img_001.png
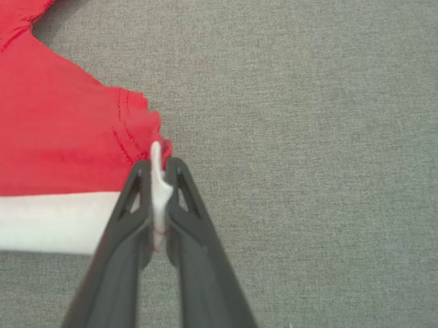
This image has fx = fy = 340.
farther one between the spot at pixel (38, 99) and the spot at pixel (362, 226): the spot at pixel (362, 226)
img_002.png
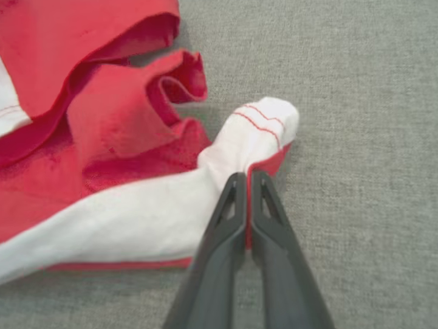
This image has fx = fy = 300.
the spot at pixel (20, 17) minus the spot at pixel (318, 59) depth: 0.027 m
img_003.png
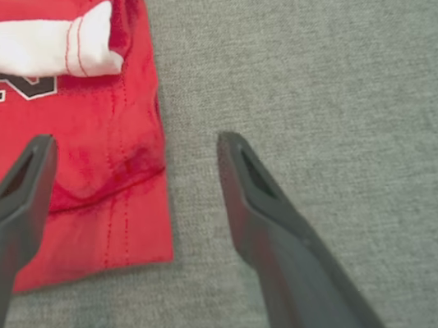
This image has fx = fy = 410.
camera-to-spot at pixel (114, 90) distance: 0.144 m
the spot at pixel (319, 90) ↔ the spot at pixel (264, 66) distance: 0.022 m
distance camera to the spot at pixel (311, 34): 0.169 m
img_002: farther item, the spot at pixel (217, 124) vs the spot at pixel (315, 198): the spot at pixel (217, 124)
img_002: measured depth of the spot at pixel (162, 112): 0.127 m
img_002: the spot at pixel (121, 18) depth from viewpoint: 0.158 m
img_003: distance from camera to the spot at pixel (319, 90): 0.159 m
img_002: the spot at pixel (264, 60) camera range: 0.169 m
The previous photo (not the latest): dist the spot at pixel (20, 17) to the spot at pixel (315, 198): 0.206 m
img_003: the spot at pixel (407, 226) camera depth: 0.142 m
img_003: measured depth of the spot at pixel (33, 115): 0.143 m
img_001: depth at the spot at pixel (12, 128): 0.196 m
